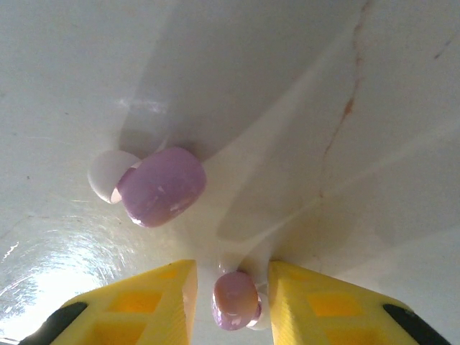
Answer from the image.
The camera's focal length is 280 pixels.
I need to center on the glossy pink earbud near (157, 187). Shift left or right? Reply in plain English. Aligning the TCP with the glossy pink earbud near (157, 187) requires a shift to the left.
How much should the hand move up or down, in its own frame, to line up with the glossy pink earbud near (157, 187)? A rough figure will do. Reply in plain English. In the gripper frame, the vertical correction needed to align with the glossy pink earbud near (157, 187) is 43 millimeters up.
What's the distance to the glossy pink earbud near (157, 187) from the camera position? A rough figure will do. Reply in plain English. Along the camera's viewing axis, the glossy pink earbud near (157, 187) is 59 millimeters out.
